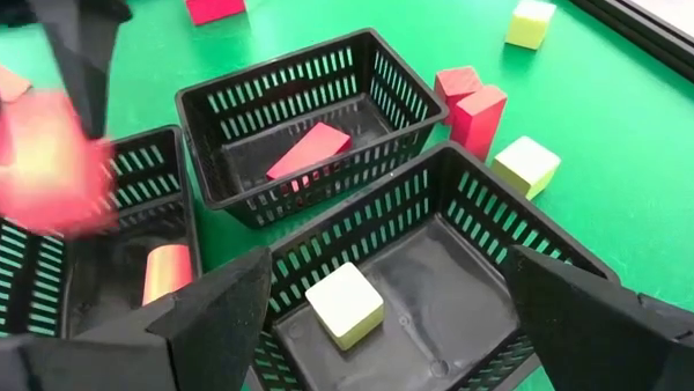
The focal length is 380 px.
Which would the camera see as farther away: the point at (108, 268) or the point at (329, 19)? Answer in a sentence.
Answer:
Of the pair the point at (108, 268) and the point at (329, 19), the one farther out is the point at (329, 19).
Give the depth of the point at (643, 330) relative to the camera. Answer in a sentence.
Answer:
The z-distance from the camera to the point at (643, 330) is 0.060 m.
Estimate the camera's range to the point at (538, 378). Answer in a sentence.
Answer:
The range from the camera to the point at (538, 378) is 0.186 m.
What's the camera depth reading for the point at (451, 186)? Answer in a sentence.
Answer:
From where the picture was taken, the point at (451, 186) is about 0.218 m away.
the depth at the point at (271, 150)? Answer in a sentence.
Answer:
The distance between the camera and the point at (271, 150) comes out to 0.288 m.
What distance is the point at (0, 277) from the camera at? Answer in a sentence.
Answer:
In camera coordinates, the point at (0, 277) has a depth of 0.202 m.
